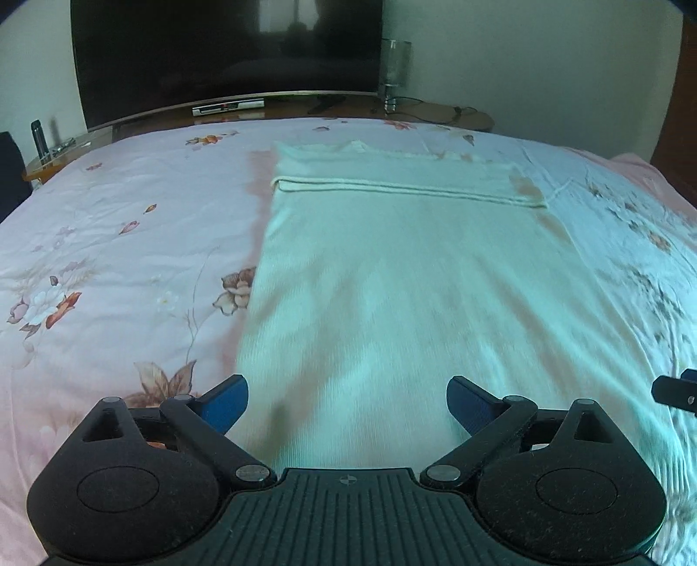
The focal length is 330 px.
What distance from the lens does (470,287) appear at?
26.8cm

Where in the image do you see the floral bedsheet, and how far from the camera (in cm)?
(109, 261), 27.4 cm

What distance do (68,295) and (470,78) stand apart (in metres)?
1.49

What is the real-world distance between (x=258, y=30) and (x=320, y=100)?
0.36m

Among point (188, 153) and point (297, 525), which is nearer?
point (297, 525)

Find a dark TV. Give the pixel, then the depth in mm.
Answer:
[227,52], 808 mm

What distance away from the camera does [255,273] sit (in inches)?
10.60

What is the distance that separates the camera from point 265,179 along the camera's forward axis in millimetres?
403

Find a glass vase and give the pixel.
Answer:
(394, 70)

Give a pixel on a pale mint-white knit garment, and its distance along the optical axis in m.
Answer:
(392,261), 0.287 m

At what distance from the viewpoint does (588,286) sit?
283 mm

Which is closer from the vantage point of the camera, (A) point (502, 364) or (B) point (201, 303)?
(A) point (502, 364)

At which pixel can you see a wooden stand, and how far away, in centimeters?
[436, 116], 100.9 centimeters

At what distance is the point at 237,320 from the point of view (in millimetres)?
237

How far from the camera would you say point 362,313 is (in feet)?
0.79

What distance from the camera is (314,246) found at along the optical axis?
0.973 ft

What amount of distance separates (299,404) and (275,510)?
142 mm

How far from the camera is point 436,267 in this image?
28.4cm

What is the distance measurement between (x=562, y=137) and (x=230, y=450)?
180.3 cm

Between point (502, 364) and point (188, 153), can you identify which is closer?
point (502, 364)

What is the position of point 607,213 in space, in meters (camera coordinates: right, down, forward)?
(0.473, -0.158, 0.440)

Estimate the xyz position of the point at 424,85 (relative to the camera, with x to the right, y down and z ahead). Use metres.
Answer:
(0.317, -0.893, 1.120)
